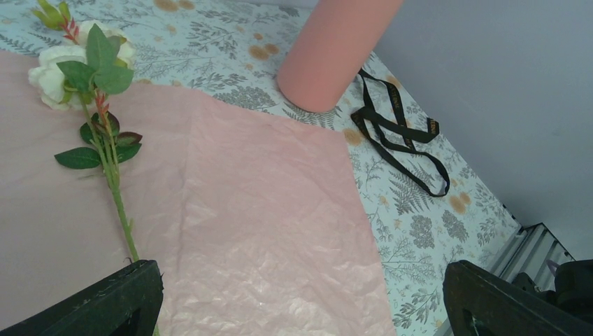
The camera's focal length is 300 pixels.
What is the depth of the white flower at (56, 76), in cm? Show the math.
True size ≈ 6.9 cm
Opposite edges: (53, 108), (59, 45)
Apparent size = sqrt((59 - 53)^2 + (108 - 45)^2) = 63 px
Depth = focal length * true size / apparent size = 300 * 6.9 / 63 = 32.9 cm
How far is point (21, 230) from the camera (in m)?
0.270
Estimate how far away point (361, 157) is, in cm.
54.1
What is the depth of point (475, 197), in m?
0.637
